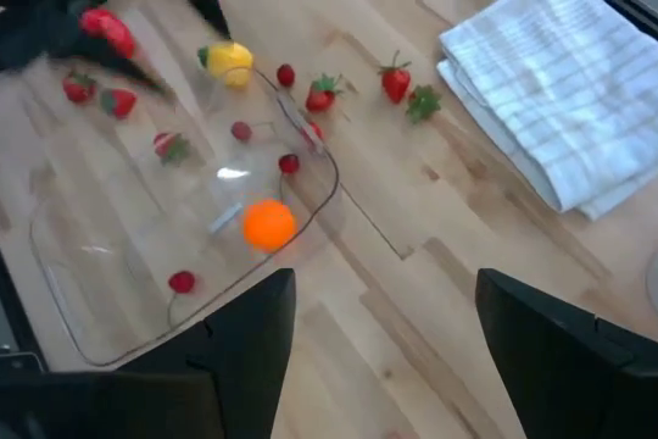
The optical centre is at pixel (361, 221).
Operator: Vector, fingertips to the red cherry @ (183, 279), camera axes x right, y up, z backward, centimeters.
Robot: (-19.0, -4.5, -29.4)
